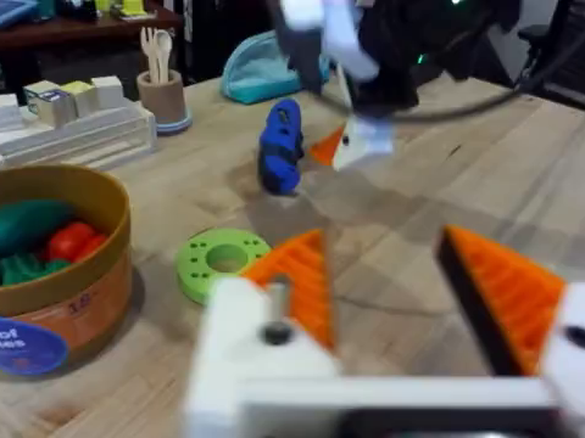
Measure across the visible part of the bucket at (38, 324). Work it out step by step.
Physical span ≈ 15.2 cm
Opposite edges: (11, 170), (16, 374)
Span in the image = √((16 - 11)² + (374 - 170)²) = 204 px
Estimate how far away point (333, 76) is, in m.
0.849
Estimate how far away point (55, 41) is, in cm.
129.7
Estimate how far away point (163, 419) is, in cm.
29.3
